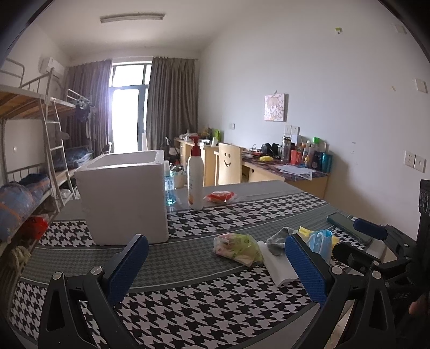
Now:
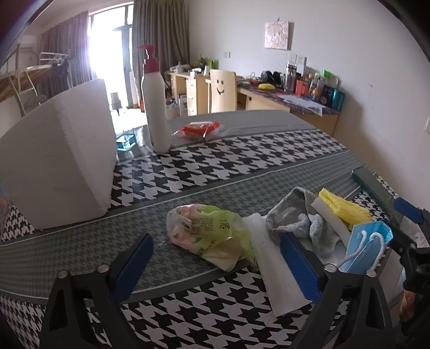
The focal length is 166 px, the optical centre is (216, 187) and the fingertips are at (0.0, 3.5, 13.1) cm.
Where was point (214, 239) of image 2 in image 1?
[241, 248]
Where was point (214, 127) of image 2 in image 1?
[231, 195]
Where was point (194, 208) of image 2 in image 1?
[230, 235]
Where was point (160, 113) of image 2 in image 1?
[200, 183]
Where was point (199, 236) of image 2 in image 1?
[232, 249]
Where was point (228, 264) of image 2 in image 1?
[249, 262]
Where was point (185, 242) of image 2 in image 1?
[225, 251]
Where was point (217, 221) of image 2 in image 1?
[243, 239]
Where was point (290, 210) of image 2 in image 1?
[280, 238]
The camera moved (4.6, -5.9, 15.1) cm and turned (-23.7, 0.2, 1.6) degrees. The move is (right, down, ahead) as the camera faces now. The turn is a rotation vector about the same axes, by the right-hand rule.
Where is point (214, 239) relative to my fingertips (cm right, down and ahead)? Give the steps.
In image 1: (241, 248)
Lens distortion: too large to triangulate
Depth ~ 14.0 cm
Right of the camera ~ -0.1 cm
Down from the camera ~ 4.6 cm
Offset = (right, down, depth) - fingertips = (-0.1, 4.6, 14.0) - (0.0, 3.5, 13.1) = (-0.1, 1.1, 0.9) cm
Between the fingers? maybe
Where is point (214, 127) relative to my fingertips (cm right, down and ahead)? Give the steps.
In image 1: (231, 195)
Lens distortion: small
With the camera's turn undone = (231, 195) rotated by (23.7, -0.2, -1.6) degrees = (231, 123)
Shift in x = 231 - 214 = 17 px
Pixels from centre = 231 - 216 = 15 px
Depth = (focal length * move right - pixels from centre * move ahead) / shift = (166 * 4.6 - 15 * 15.1) / 17 = (763.6 - 226.5) / 17 = 537.1 / 17 = 31.6 cm
Right of the camera ~ -0.2 cm
Down from the camera ~ -11.9 cm
Offset = (right, down, depth) - fingertips = (-0.2, -11.9, 31.6) - (0.0, 3.5, 13.1) = (-0.2, -15.4, 18.5) cm
Between the fingers? no
